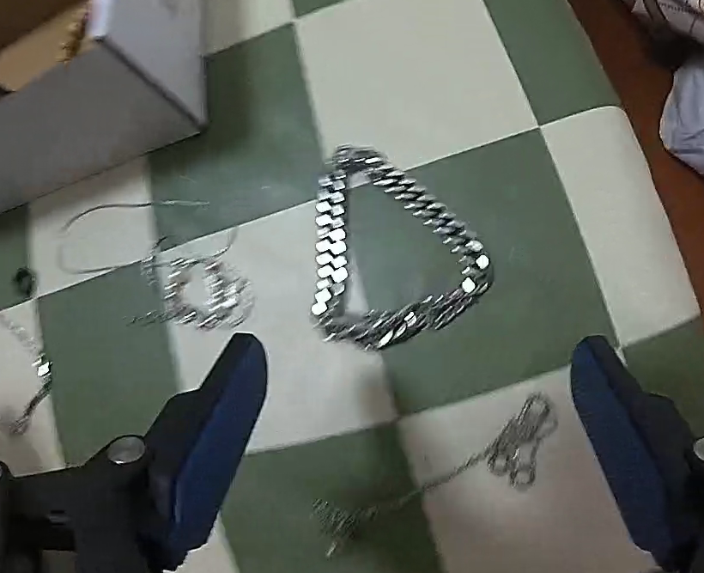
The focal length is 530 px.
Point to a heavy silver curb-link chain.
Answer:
[399, 253]

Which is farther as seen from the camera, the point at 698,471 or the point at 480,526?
the point at 480,526

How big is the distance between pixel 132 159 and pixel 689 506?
0.225 m

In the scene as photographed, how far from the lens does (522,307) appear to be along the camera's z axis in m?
0.166

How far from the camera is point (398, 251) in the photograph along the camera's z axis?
0.178m

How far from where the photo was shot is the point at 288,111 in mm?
196

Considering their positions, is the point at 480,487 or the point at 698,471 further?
the point at 480,487

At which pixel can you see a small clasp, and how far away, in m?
[522,478], 0.159 m

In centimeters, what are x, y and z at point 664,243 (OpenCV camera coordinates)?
(10.5, -1.2, 15.7)

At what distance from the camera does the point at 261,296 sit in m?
0.189

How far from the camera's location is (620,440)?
0.286 feet

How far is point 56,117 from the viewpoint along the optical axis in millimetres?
168

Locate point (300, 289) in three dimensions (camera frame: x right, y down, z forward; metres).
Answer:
(-0.018, 0.001, 0.185)

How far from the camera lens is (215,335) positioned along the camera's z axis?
0.629ft

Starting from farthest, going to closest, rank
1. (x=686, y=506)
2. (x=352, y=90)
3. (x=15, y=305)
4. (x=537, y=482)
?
1. (x=15, y=305)
2. (x=352, y=90)
3. (x=537, y=482)
4. (x=686, y=506)

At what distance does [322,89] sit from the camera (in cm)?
19.4

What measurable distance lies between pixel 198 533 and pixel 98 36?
5.43 inches

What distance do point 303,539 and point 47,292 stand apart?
15.3 cm

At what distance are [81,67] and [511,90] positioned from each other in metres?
0.150
